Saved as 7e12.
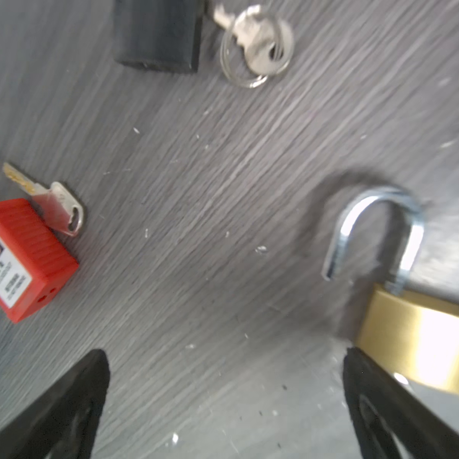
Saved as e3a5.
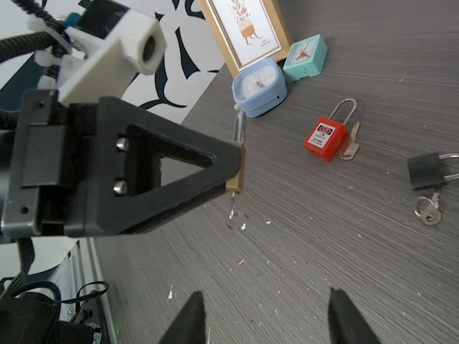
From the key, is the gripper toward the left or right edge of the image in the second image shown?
Left
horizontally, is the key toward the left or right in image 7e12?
Left
